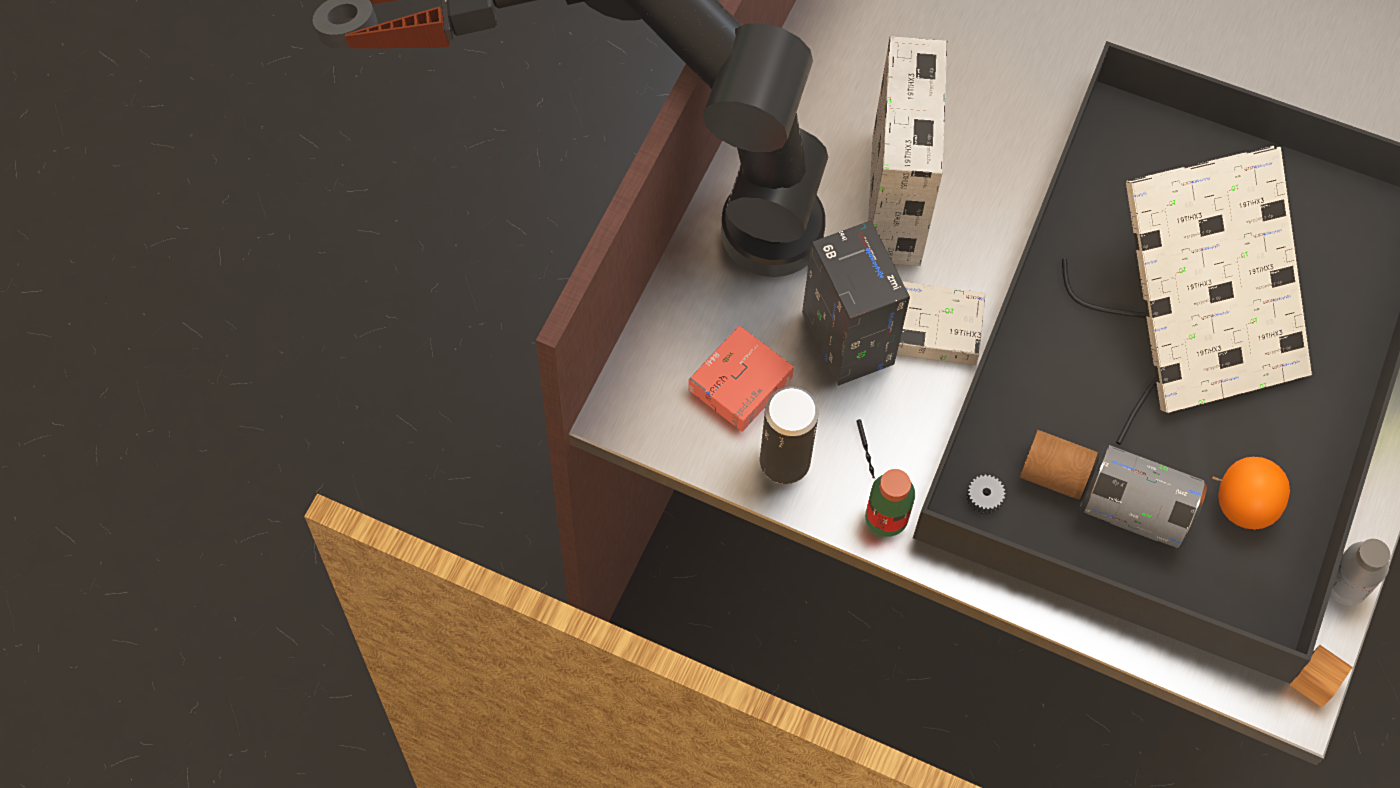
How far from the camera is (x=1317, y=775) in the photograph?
9.529ft

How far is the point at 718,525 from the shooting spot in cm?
303.8

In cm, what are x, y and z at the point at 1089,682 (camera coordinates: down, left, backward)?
(39.4, -53.3, -295.3)

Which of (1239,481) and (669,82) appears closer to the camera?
(1239,481)

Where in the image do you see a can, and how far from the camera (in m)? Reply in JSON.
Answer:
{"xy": [1143, 497], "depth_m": 2.150}

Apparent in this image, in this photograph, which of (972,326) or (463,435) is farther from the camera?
(463,435)

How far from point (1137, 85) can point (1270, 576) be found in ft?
1.90

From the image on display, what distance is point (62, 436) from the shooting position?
307.7 centimetres

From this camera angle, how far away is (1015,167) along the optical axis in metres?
2.39

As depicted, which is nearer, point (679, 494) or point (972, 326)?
point (972, 326)

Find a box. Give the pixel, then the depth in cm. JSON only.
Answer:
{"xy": [942, 324], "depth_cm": 227.7}

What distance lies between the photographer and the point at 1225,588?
2187mm

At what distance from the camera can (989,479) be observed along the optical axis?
221.6 cm

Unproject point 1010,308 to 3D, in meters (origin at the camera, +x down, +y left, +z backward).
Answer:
(-0.092, -0.333, -2.314)

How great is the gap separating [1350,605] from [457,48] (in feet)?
5.70

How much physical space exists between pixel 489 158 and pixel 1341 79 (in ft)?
4.39

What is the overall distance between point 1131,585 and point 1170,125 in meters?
0.55

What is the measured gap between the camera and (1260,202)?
2.23 metres

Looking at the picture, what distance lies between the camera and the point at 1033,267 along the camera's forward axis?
233.5cm
